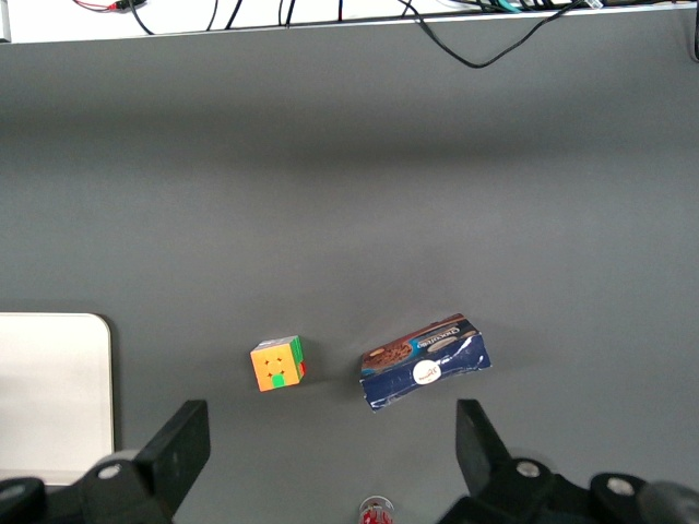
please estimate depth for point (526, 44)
0.61m

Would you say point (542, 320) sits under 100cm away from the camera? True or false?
true

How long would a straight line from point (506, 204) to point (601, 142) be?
0.16m

